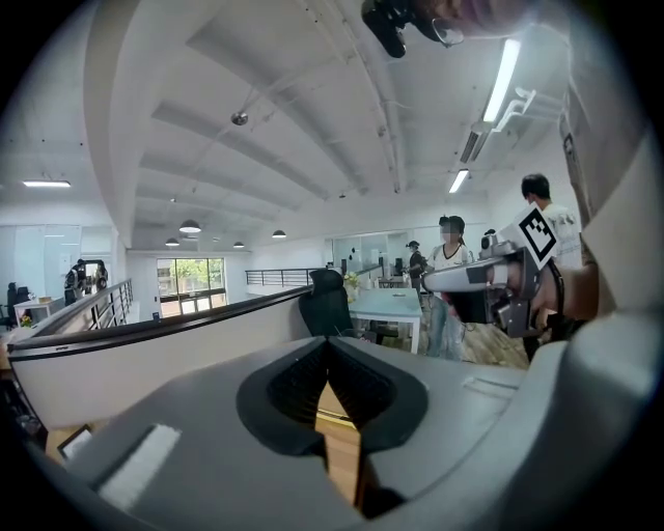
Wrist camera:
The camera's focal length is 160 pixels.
How far does the camera sit from the spot at (396, 240)?
[A] 2.9 m [B] 5.1 m [C] 1.7 m
Answer: B
Any idea how far the spot at (393, 295) is from the spot at (422, 174)?
[A] 18.5 m [B] 1.8 m [C] 8.6 m [D] 4.0 m
Answer: D
Which is at less depth: the spot at (259, 156) or the spot at (387, 248)?
[A] the spot at (387, 248) [B] the spot at (259, 156)
Answer: B
Let me know the depth of the spot at (393, 295).
[A] 2.9 m [B] 1.9 m [C] 4.4 m
Answer: B
Can you see whether the spot at (319, 234) or the spot at (422, 174) is farther from the camera?
[A] the spot at (422, 174) [B] the spot at (319, 234)
Answer: B
Find the depth of the spot at (422, 205).
[A] 6.7 m [B] 4.6 m
Answer: B
Estimate, in the real 3D scene, the distance from the spot at (319, 234) to the spot at (396, 240).
[A] 2.9 m [B] 4.7 m
Answer: A
I'd like to know the distance between the spot at (387, 248) and the spot at (259, 156).
[A] 1.2 m [B] 4.7 m [C] 2.4 m
Answer: B
